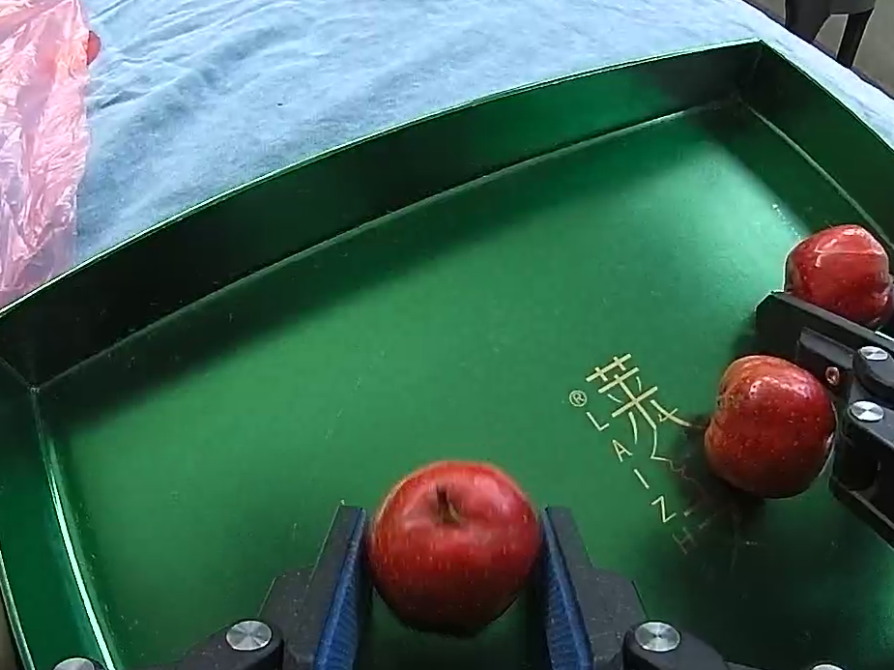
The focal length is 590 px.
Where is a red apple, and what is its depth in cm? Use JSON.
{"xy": [457, 532], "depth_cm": 9.7}
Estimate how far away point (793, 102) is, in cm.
19.6
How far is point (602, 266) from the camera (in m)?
0.168
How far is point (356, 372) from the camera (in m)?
0.147
